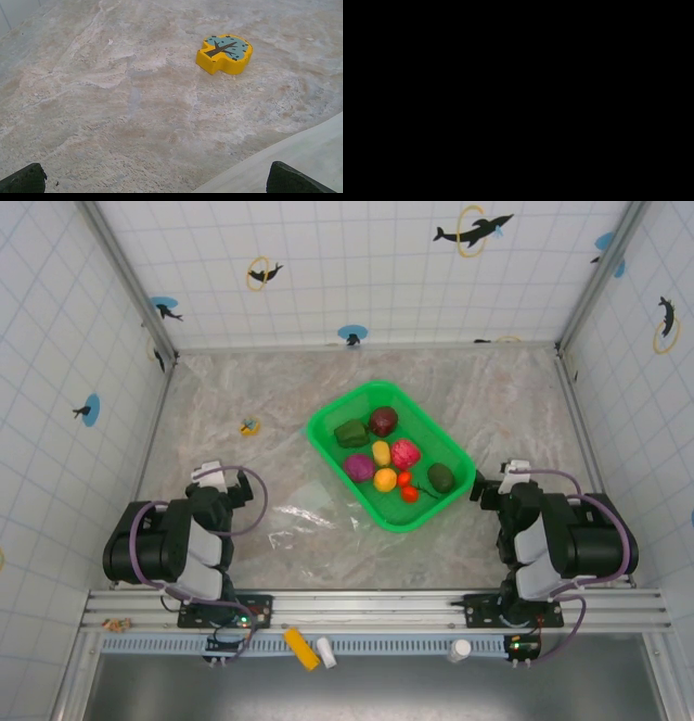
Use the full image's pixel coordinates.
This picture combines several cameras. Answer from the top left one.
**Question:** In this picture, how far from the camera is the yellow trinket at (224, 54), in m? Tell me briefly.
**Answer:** In camera coordinates, the yellow trinket at (224, 54) has a depth of 0.219 metres.

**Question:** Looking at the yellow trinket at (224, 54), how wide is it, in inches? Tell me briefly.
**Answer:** The breadth of the yellow trinket at (224, 54) is about 2.1 inches.

